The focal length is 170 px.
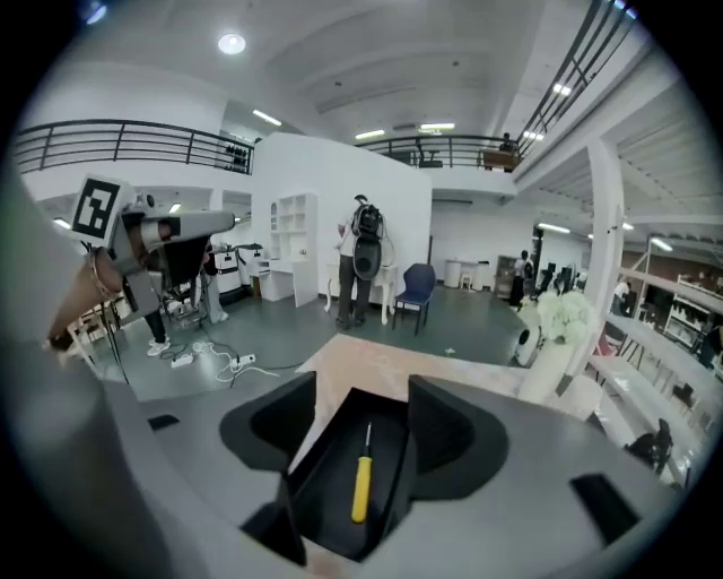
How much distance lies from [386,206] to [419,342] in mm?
1938

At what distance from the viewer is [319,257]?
304.0 cm

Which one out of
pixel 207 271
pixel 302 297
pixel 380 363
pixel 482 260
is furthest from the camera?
pixel 482 260

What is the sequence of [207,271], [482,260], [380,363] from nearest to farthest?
[380,363] < [207,271] < [482,260]

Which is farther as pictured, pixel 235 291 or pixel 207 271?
pixel 235 291

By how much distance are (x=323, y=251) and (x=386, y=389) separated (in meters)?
2.859

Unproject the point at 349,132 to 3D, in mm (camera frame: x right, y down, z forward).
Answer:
(-618, -6492, 5502)

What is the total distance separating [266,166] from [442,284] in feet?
17.946

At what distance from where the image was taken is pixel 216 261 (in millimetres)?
2541

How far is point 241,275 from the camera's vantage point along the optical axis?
10.354 ft

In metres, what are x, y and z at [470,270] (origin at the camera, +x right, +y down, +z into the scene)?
(3.022, -0.583, 4.411)

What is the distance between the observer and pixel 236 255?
2.944 m

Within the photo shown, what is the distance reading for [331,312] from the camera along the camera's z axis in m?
2.695

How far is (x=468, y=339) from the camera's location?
6.734ft

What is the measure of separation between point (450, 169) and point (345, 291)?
3505 millimetres

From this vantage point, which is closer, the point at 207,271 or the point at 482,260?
the point at 207,271

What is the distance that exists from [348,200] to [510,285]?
16.268ft

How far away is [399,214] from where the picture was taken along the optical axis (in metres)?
2.310

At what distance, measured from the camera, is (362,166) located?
7.587 ft

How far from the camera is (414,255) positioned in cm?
237.7

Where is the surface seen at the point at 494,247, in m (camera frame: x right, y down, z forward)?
(3.617, -1.234, 4.027)

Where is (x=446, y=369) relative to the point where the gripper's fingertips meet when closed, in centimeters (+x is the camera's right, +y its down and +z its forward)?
(25.2, 18.0, 34.9)

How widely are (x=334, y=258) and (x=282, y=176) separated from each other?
2.101 metres

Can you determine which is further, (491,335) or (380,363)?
(491,335)

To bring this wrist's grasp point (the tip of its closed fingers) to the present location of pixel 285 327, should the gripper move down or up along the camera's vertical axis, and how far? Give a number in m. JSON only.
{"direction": "down", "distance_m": 0.443}

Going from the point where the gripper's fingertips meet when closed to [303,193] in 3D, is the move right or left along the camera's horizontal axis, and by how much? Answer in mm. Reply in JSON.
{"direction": "left", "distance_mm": 1032}

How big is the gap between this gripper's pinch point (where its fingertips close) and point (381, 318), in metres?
2.551
